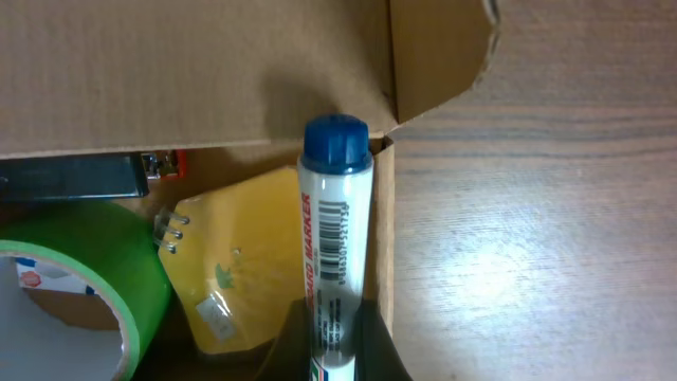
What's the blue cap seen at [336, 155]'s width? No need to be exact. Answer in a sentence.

I'd estimate 13 mm.

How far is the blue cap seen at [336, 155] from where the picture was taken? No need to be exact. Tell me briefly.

Approximately 69 mm.

